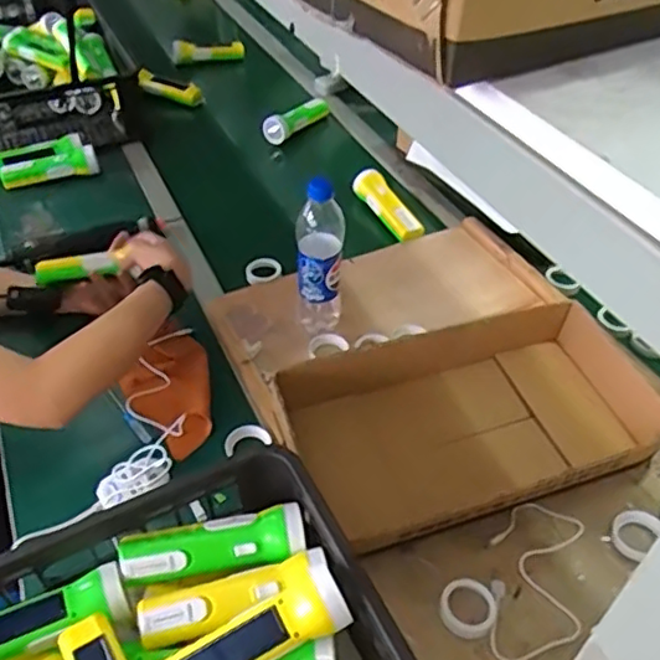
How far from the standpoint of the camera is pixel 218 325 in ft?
3.179

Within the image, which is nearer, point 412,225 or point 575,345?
point 575,345

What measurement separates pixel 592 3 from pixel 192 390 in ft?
2.314

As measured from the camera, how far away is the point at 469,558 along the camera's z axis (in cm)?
72.0

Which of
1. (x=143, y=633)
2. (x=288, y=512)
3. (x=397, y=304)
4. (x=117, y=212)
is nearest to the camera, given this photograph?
(x=143, y=633)

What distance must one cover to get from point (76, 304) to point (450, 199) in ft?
2.244

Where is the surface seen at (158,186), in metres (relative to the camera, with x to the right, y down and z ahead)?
(-0.295, -0.246, 1.184)

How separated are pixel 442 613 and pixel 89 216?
0.960m

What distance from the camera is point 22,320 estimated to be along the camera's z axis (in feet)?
3.211

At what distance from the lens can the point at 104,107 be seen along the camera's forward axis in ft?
4.714

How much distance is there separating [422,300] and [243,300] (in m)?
0.273

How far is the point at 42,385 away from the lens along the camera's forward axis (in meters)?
0.768

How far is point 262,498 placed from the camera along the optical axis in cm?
69.2

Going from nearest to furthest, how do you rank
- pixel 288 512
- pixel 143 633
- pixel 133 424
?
pixel 143 633, pixel 288 512, pixel 133 424

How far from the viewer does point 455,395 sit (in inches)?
33.12

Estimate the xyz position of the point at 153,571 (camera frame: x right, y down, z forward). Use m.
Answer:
(-0.160, 0.218, 0.625)

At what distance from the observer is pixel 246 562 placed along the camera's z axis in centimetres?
63.2

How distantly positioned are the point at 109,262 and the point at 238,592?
1.686ft

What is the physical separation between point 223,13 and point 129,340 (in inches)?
56.46

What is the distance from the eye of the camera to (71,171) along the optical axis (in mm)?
1273

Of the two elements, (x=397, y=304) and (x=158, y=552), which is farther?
(x=397, y=304)

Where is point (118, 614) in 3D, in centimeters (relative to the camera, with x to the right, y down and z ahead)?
(-19.0, 25.6, 62.1)

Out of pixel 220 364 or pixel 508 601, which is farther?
pixel 220 364
